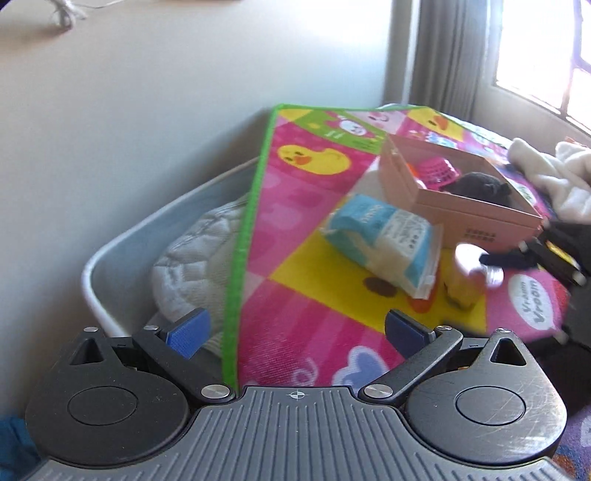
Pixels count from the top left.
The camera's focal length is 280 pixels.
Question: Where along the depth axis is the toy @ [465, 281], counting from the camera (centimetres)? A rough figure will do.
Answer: Estimated at 21 centimetres.

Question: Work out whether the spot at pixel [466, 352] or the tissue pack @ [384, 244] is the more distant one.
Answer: The tissue pack @ [384, 244] is the farther one.

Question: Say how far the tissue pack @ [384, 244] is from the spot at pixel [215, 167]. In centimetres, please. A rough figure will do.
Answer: Looks like 37 centimetres.

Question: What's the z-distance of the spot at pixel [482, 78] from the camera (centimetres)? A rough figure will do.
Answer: 131 centimetres from the camera.

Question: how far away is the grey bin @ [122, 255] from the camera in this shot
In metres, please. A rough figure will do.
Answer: The grey bin @ [122, 255] sits about 0.28 metres away.

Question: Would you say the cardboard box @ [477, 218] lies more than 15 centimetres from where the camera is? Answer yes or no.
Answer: yes

